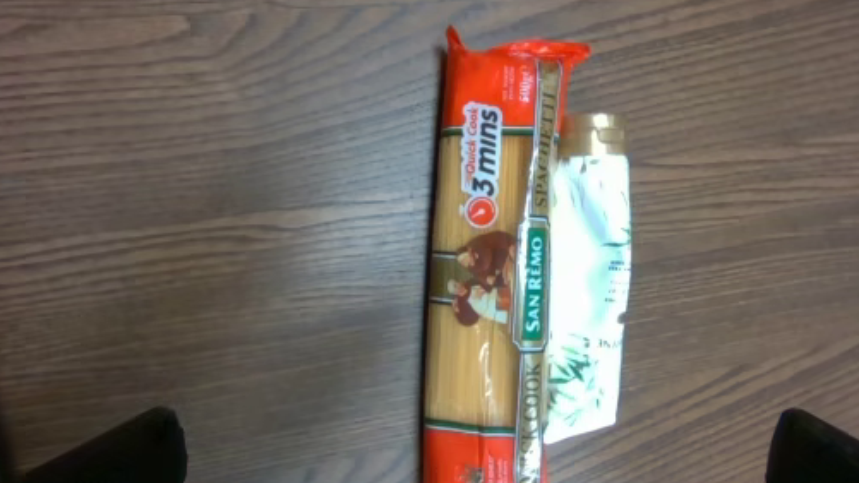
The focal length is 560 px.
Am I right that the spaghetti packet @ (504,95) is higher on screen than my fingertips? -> Yes.
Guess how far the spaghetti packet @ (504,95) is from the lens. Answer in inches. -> Depth: 13.1 in.
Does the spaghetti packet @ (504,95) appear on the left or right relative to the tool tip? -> Hmm, right.
